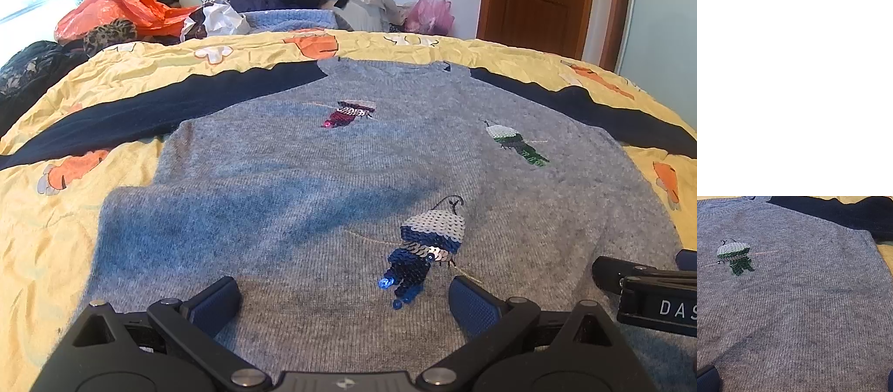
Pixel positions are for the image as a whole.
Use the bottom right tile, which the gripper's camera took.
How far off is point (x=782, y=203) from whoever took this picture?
Around 37.9 centimetres.
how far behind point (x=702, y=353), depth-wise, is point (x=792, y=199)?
Around 24.1 centimetres.
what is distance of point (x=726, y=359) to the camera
Around 15.3 centimetres.
